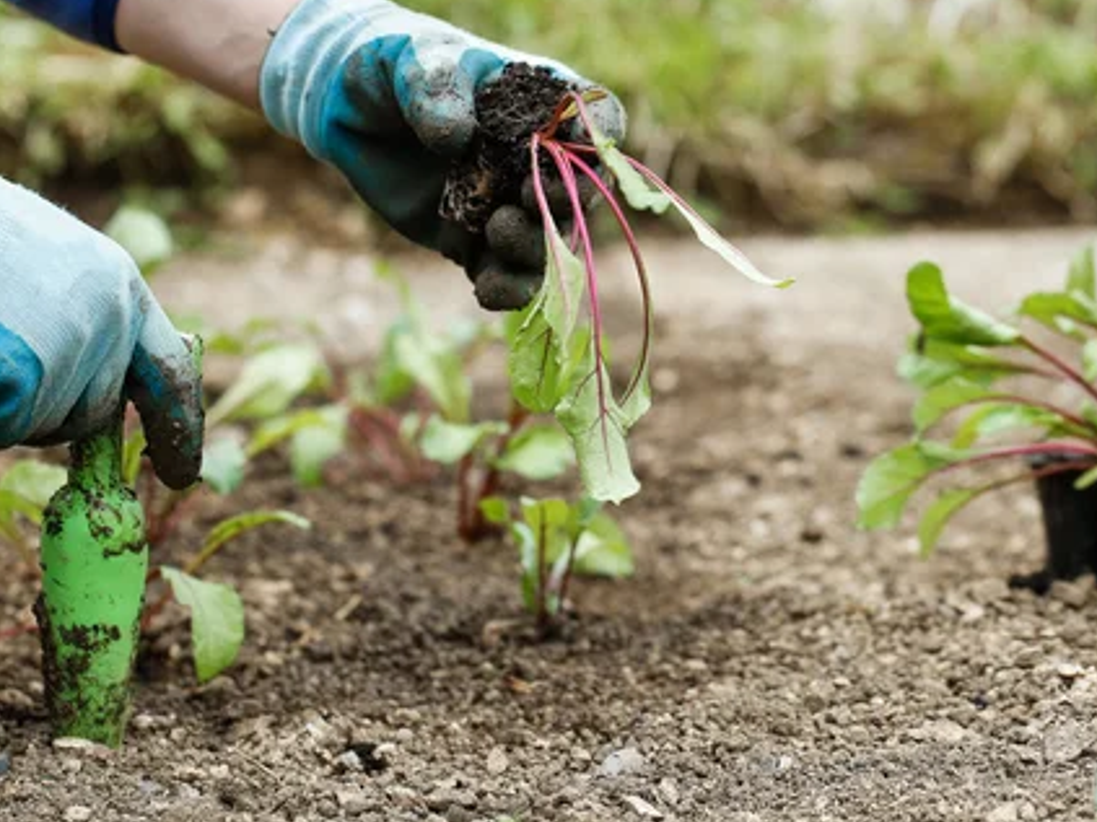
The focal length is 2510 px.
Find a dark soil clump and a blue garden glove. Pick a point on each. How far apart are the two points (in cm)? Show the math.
Dark soil clump: at (501, 143), depth ≈ 107.2 cm
Blue garden glove: at (27, 320), depth ≈ 97.8 cm
Difference across the image ≈ 19.7 cm
Depth difference = 107.2 - 97.8 = 9.4 cm
Distance = √(difference across the image² + depth difference²) = √(19.7² + 9.4²) = 21.8 cm
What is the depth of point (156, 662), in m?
1.183
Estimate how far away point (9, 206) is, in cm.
99.7
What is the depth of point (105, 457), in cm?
105.0
